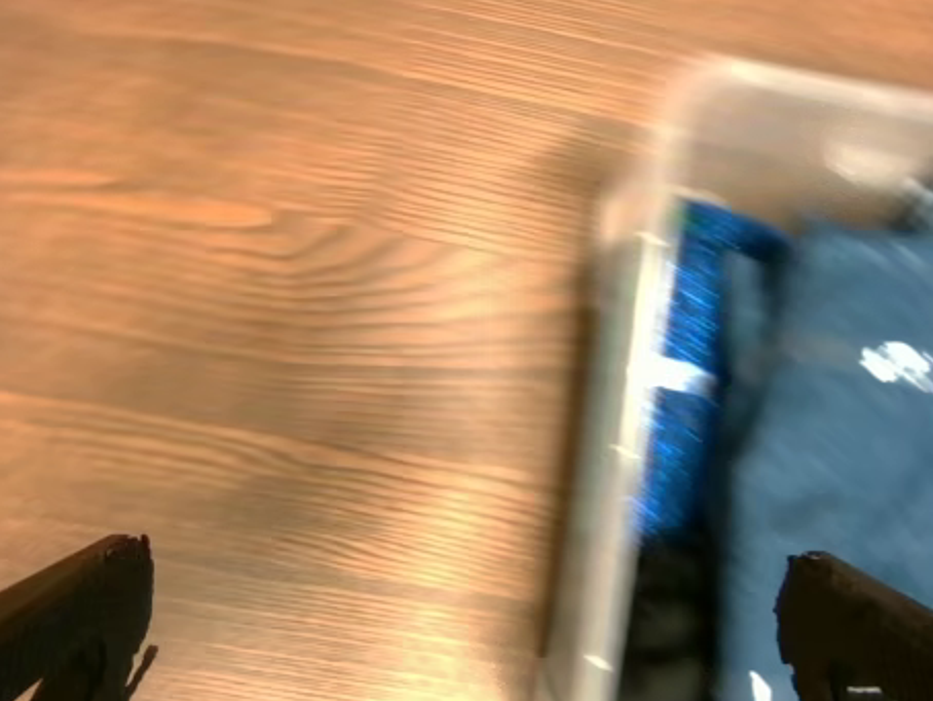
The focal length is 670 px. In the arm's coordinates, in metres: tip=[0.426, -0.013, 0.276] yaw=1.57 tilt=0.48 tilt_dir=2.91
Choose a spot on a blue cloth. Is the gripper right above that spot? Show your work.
Blue cloth: at (923, 461)
Going straight down, the gripper lands at: (409, 405)
Gap right in the image ≈ 0.216 m
Gap up in the image ≈ -0.015 m
Image right, in the arm's axes = (cos(yaw), sin(yaw)) = (cos(1.57), sin(1.57)) = (0.001, 1.000)
Image up, in the arm's axes = (-sin(yaw), cos(yaw)) = (-1.000, 0.001)
Move = gap right × image right + gap up × image up = 0.216 × (0.001, 1.000) + (-0.015) × (-1.000, 0.001) = (0.015, 0.216) m
Goal = tip + move = (0.426, -0.013) + (0.015, 0.216) = (0.441, 0.203) m
Length of the move = √(0.015² + 0.216²) = 0.217 m
Lined up (within 0.02 m)? 0.217 ≥ 0.02, so no
